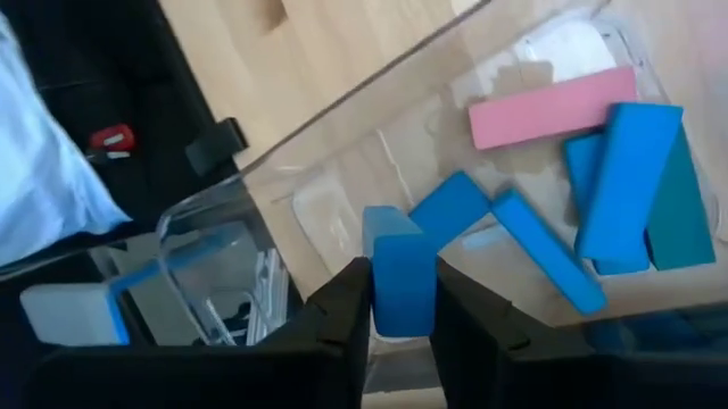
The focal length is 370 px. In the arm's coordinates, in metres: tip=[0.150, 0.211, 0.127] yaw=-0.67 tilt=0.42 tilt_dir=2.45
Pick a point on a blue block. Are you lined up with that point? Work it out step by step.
Blue block: at (400, 282)
Where the gripper would land: (403, 268)
Error right in the picture: about 0.005 m
Error up in the picture: about 0.008 m (as if seen from straight overhead; perspective puts the point's pixel below the landing spot)
Picture right, in the arm's axes = (cos(yaw), sin(yaw)) = (cos(-0.67), sin(-0.67)) = (0.784, -0.621)
Picture up, in the arm's axes = (-sin(yaw), cos(yaw)) = (0.621, 0.784)
Move = error right * picture right + error up * picture up = 0.005 * (0.784, -0.621) + 0.008 * (0.621, 0.784) = (0.009, 0.003) m
Target = tip + move = (0.150, 0.211) + (0.009, 0.003) = (0.159, 0.214) m
Length of the move = sqrt(0.009^2 + 0.003^2) = 0.009 m
Lined up (within 0.02 m)? 0.009 < 0.02, so yes
